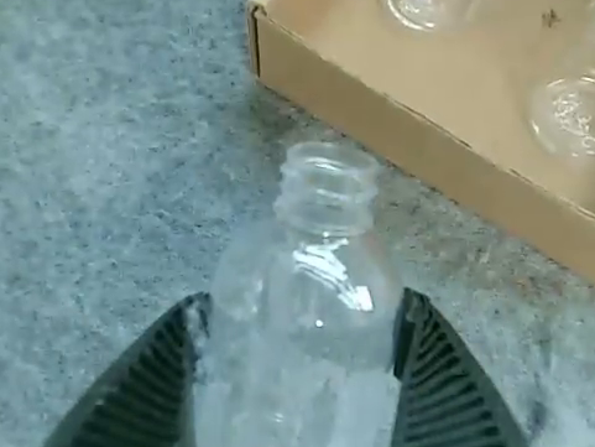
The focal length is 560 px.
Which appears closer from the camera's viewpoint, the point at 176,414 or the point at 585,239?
the point at 176,414

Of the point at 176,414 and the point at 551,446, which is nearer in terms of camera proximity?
the point at 176,414

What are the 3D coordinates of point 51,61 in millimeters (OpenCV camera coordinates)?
(-90, -59, 207)

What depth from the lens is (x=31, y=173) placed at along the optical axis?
0.194m

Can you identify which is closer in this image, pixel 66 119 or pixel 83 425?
pixel 83 425

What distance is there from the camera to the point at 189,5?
0.217 m

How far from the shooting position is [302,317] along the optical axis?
13.2 cm

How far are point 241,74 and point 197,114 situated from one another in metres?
0.023

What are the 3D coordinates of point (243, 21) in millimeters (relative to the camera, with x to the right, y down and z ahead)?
(-21, -78, 215)

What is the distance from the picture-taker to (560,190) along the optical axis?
0.197 m

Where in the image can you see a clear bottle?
(325, 232)

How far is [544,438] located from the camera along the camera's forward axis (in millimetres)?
171

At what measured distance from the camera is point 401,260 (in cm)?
18.8

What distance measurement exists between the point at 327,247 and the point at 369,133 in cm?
6.9

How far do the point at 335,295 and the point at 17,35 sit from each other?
0.163 m

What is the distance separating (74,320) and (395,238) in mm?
107

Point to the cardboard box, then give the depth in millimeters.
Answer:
(431, 145), 171 millimeters

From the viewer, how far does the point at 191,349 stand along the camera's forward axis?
0.113 metres

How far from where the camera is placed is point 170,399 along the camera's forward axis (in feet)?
0.326
